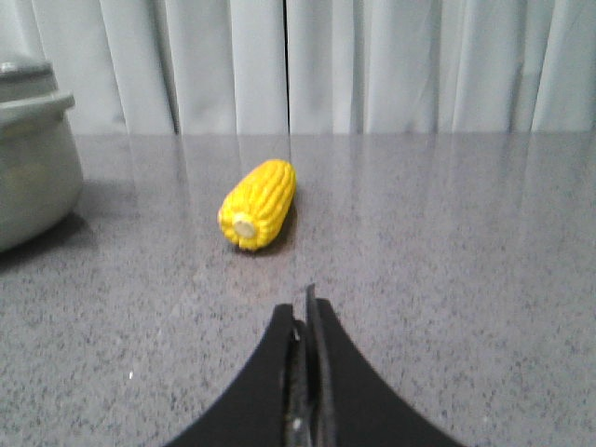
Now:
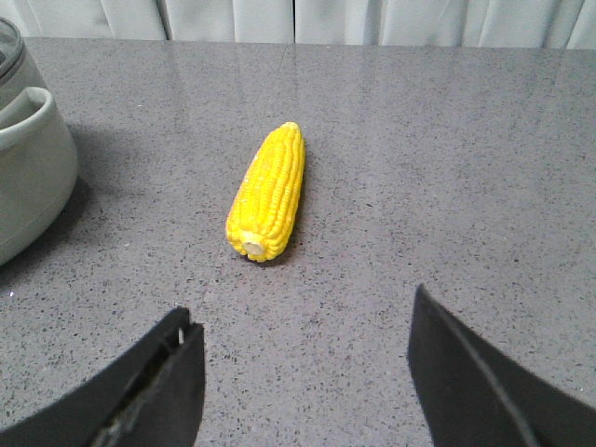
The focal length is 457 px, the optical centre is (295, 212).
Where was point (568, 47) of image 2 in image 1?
[533, 130]
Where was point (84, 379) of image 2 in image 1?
[60, 333]
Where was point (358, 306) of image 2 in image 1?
[349, 280]
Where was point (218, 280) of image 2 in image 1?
[208, 266]
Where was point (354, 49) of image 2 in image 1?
[341, 135]
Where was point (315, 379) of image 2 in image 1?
hidden
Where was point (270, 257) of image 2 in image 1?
[261, 243]
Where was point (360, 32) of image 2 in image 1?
[346, 126]
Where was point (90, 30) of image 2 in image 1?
[108, 126]
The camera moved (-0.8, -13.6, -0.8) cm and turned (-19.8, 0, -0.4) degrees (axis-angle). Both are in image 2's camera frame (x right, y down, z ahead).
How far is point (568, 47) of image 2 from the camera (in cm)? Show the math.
In image 1: (533, 130)
Lens distortion: small
Without the rotation = (533, 130) rotated by (19.8, 0, 0.4) degrees = (566, -50)
Shift in y = -50 - 47 = -97 px
Pixels from centre = -50 - 212 = -262 px
Depth = (focal length × move down - pixels from centre × move ahead) / shift = (457 × (-13.6) - (-262) × (-0.8)) / (-97) = (-6215.2 - 209.6) / (-97) = -6424.8 / (-97) = 66.2 cm
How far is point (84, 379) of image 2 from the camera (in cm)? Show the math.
In image 1: (60, 333)
Lens distortion: small
Without the rotation = (60, 333) rotated by (19.8, 0, 0.4) degrees = (67, 171)
Shift in y = 171 - 379 = -208 px
Pixels from centre = 171 - 212 = -41 px
Depth = (focal length × move down - pixels from centre × move ahead) / shift = (457 × (-13.6) - (-41) × (-0.8)) / (-208) = (-6215.2 - 32.8) / (-208) = -6248 / (-208) = 30.0 cm
